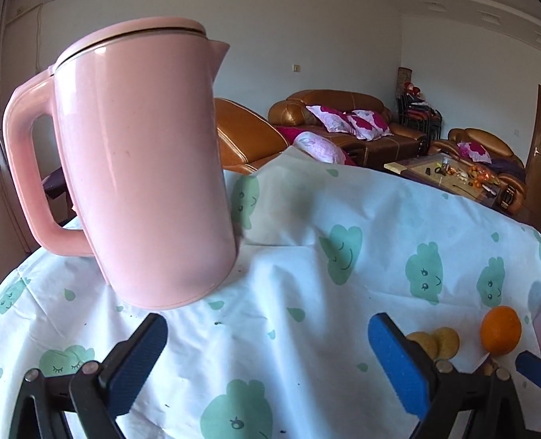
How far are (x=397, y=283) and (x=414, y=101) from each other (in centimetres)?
416.3

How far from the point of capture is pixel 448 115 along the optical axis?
3011mm

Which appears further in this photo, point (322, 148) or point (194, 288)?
point (322, 148)

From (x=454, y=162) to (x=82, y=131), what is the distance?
8.124ft

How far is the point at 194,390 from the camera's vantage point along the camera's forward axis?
0.12 meters

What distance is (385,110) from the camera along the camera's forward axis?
3.12 m

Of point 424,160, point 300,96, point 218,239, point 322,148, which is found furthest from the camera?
point 300,96

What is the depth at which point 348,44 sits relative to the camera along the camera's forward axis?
2562mm

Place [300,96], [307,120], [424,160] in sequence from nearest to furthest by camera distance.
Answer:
1. [424,160]
2. [307,120]
3. [300,96]

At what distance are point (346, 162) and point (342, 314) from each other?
1.26 meters

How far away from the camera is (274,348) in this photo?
14.6 centimetres

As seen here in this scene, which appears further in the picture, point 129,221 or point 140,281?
point 140,281

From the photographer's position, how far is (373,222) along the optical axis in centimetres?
22.0

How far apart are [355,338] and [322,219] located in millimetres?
114

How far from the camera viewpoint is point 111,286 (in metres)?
0.20

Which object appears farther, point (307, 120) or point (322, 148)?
point (307, 120)

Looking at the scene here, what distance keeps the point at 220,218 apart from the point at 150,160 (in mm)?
85

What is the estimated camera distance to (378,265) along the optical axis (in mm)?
212

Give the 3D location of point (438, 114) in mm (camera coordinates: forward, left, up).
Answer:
(3088, -2781, 1844)

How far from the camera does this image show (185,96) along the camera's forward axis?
0.14 metres

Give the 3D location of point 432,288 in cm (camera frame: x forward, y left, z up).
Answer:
(19.2, -15.9, -6.3)

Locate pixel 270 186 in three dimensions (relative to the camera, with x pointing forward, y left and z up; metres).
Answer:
(0.239, 0.000, 0.032)

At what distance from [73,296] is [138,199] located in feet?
0.44
